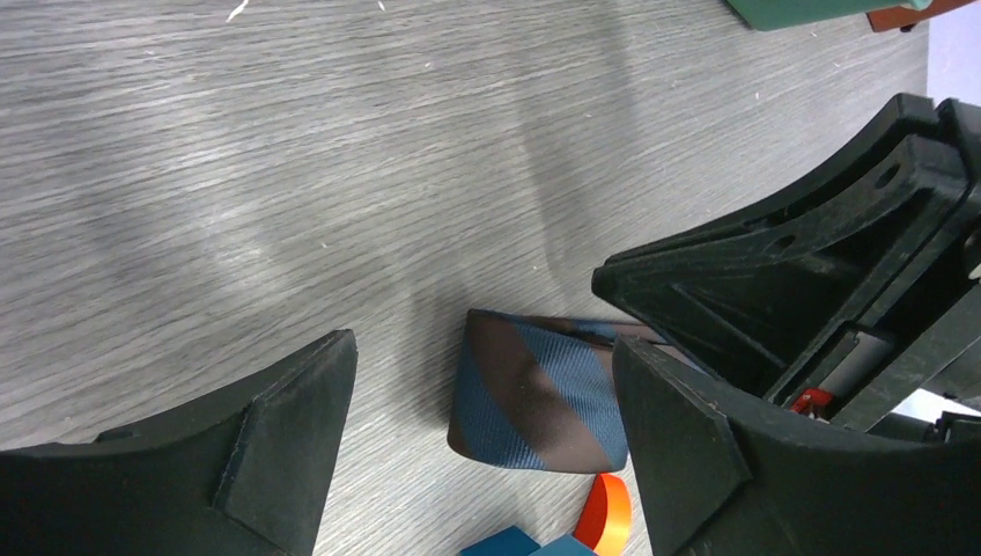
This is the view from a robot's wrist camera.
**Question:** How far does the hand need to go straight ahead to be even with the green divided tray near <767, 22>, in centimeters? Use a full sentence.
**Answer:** The forward offset of the green divided tray near <767, 22> from the gripper's fingertips along the approach axis is 22.7 centimeters.

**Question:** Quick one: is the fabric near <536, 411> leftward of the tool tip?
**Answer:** no

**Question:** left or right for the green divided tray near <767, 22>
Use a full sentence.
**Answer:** The green divided tray near <767, 22> lies to the gripper's right.

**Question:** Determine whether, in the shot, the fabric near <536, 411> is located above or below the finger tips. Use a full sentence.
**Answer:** The fabric near <536, 411> appears below the finger tips in the shot.

